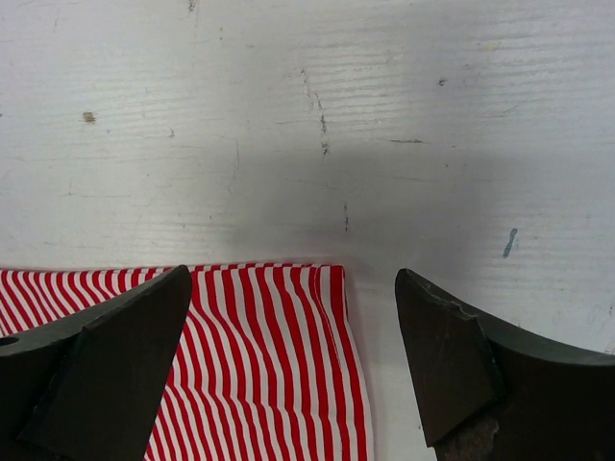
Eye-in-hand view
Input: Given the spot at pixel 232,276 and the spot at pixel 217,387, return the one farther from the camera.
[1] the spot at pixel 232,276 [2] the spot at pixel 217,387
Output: 2
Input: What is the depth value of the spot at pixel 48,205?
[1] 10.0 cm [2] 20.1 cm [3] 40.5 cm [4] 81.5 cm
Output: 2
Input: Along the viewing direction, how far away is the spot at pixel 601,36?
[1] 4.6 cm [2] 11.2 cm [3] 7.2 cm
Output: 2
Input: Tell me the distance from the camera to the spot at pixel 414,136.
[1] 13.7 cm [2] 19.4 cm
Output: 1
